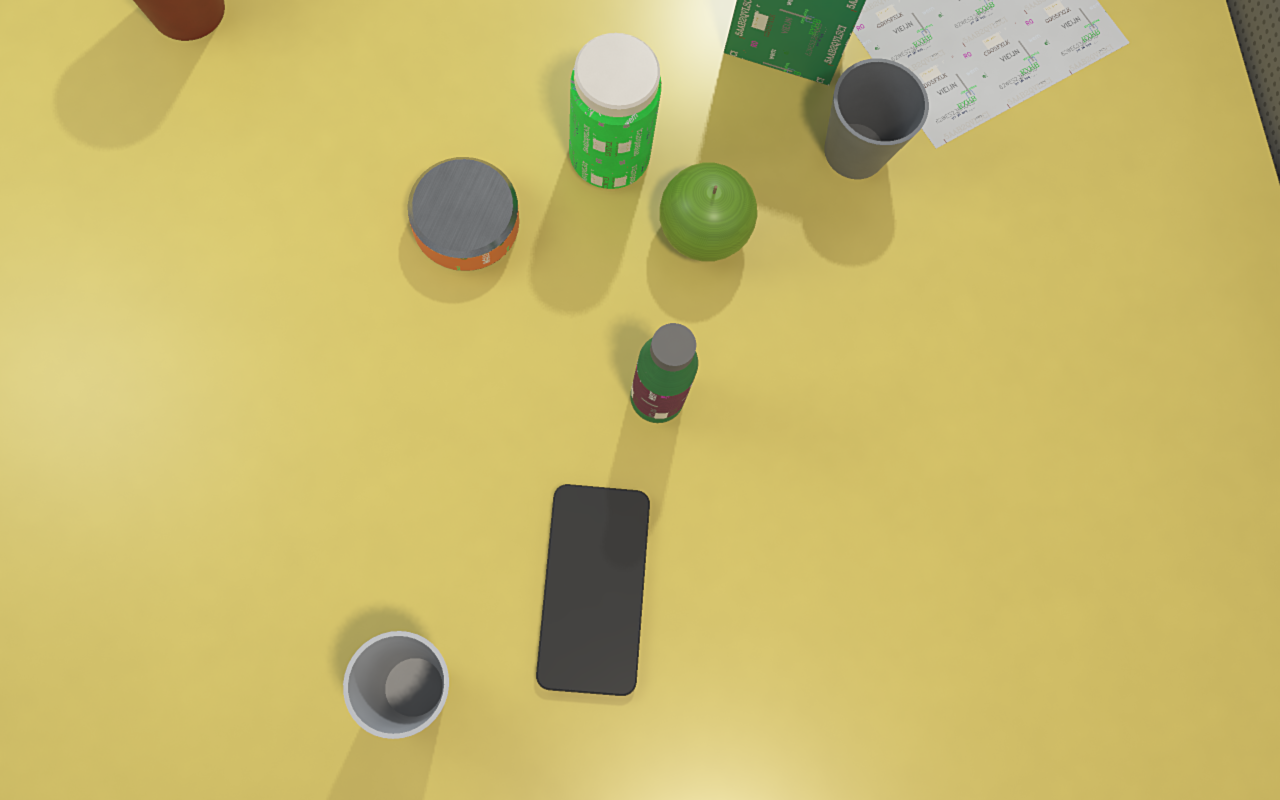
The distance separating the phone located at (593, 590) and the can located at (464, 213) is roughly 303 millimetres.
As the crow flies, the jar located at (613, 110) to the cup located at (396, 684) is 436 millimetres.
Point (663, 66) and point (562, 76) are 86 millimetres apart.
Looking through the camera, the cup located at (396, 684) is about 823 millimetres away.
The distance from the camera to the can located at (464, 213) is 887 millimetres.
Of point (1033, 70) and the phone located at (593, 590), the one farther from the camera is point (1033, 70).
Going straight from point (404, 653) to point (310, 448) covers 175 millimetres.
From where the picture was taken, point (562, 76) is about 963 millimetres away.
